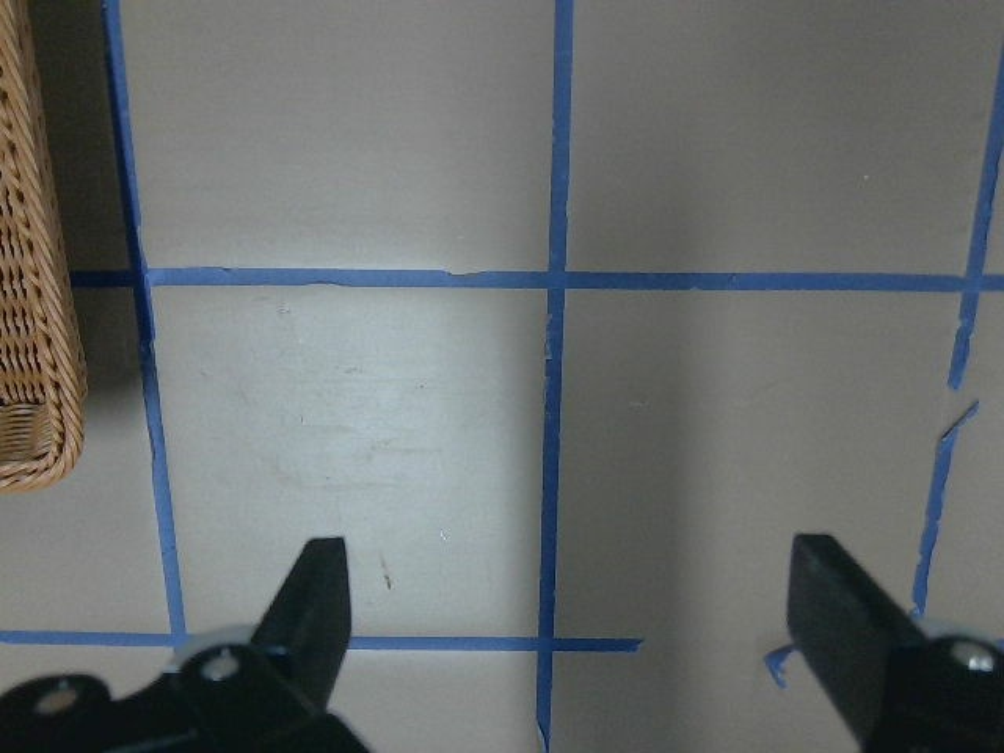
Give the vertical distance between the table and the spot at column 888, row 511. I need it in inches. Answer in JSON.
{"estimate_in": 0.0}
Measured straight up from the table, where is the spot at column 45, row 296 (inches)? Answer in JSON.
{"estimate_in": 2.4}
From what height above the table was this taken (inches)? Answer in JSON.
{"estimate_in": 16.5}
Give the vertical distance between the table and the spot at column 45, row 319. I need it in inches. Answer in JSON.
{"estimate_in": 2.3}
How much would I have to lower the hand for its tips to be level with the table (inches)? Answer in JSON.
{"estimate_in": 10.8}
